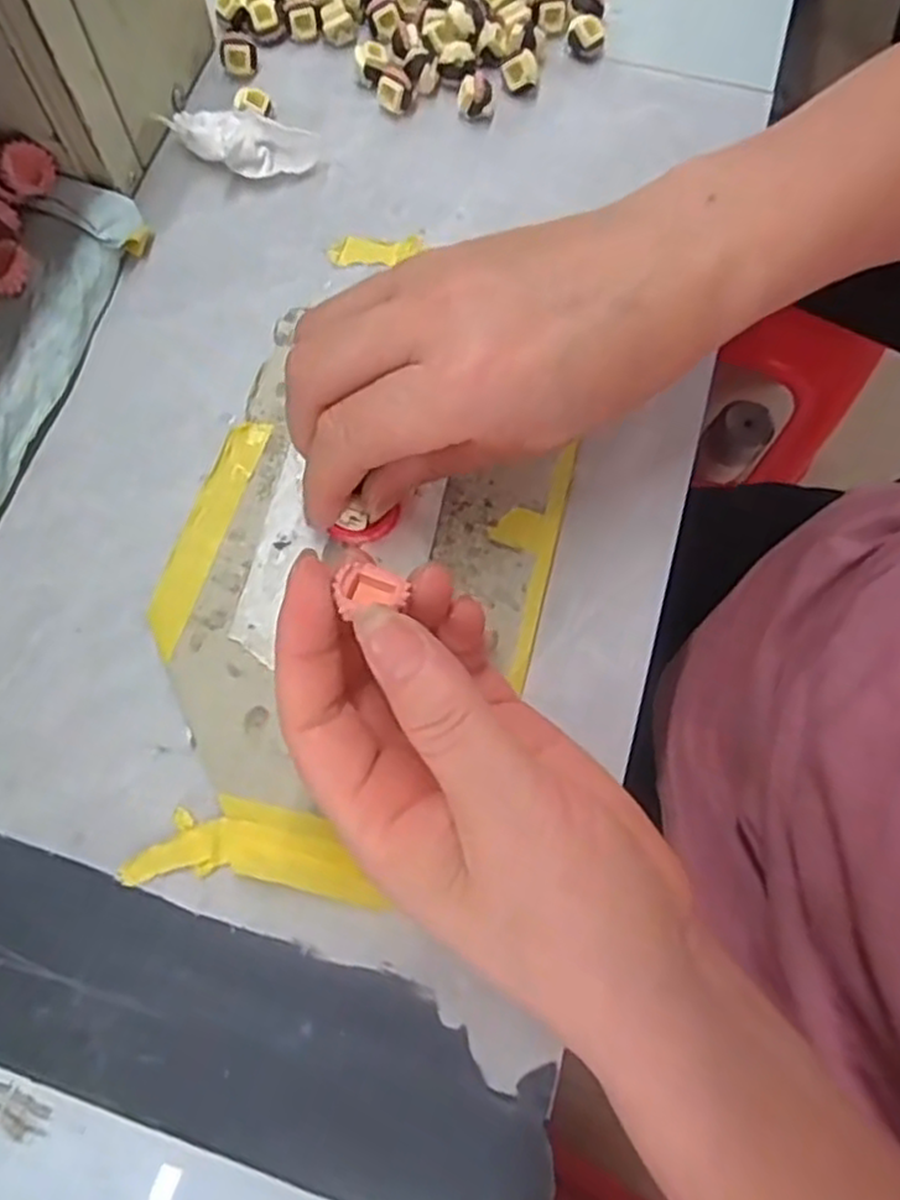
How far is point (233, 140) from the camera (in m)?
0.32
